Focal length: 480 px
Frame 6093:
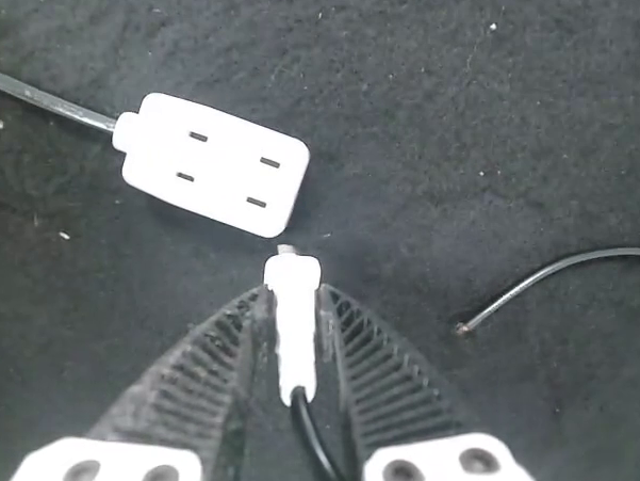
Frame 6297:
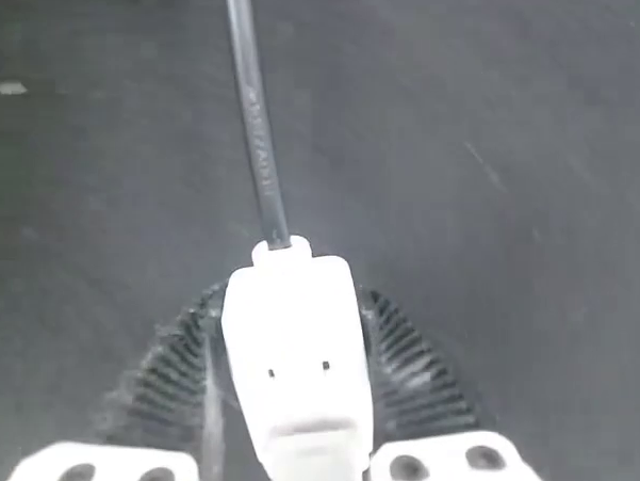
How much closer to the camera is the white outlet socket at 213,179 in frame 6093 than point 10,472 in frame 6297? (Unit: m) 0.041 m
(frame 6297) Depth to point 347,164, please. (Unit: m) 0.150 m
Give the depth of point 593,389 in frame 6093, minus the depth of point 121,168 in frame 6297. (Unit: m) 0.023 m
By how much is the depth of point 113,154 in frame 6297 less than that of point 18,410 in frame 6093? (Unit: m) 0.024 m
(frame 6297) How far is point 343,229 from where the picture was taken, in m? 0.159 m
